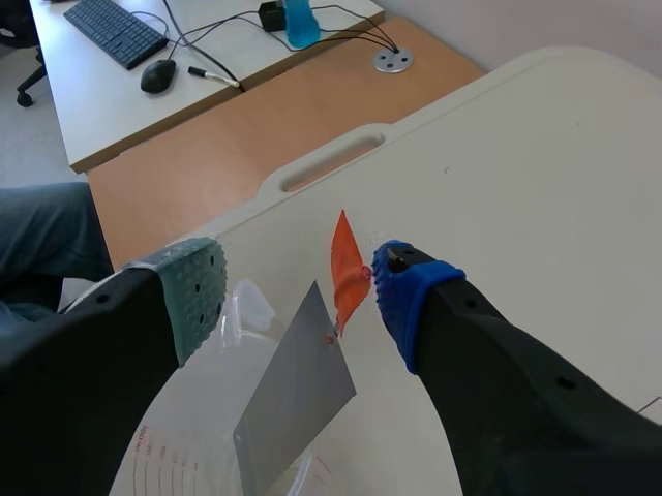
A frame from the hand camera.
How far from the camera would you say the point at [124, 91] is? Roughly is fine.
83 centimetres
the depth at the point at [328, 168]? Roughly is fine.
36 centimetres
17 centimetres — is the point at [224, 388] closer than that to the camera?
No
